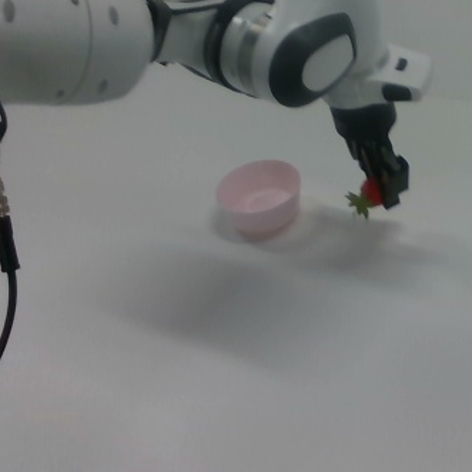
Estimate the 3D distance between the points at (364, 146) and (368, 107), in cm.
7.6
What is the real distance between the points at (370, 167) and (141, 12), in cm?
41.2
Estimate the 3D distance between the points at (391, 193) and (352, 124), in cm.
10.4
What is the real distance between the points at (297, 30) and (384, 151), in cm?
22.7
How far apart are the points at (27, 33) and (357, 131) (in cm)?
44.5
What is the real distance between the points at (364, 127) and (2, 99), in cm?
44.5
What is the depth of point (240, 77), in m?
0.862
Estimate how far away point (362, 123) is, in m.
0.975
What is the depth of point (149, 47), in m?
0.698
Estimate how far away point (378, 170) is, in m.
1.042
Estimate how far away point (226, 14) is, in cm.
87.5
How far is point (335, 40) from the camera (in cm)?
85.2
